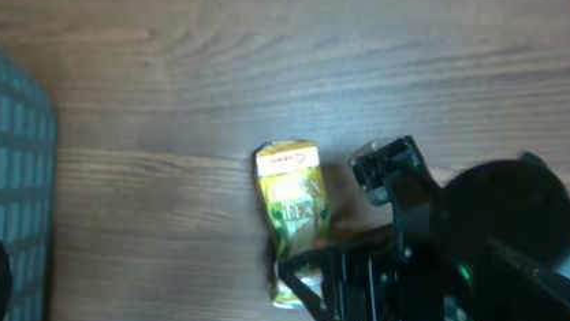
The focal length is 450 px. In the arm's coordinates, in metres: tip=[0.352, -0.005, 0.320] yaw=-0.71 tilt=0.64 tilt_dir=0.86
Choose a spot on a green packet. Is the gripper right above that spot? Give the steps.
Green packet: pixel (291, 187)
Spot straight below the gripper: (230, 209)
Error right in the image: about 0.051 m
Error up in the image: about 0.020 m
Image right, in the arm's axes = (cos(yaw), sin(yaw)) = (cos(-0.71), sin(-0.71)) = (0.758, -0.652)
Image up, in the arm's axes = (-sin(yaw), cos(yaw)) = (0.652, 0.758)
Move = error right * image right + error up * image up = 0.051 * (0.758, -0.652) + 0.020 * (0.652, 0.758) = (0.052, -0.018) m
Goal = tip + move = (0.352, -0.005) + (0.052, -0.018) = (0.404, -0.023) m
Length of the move = sqrt(0.052^2 + (-0.018)^2) = 0.055 m
Lined up (within 0.02 m)? 0.055 >= 0.02, so no
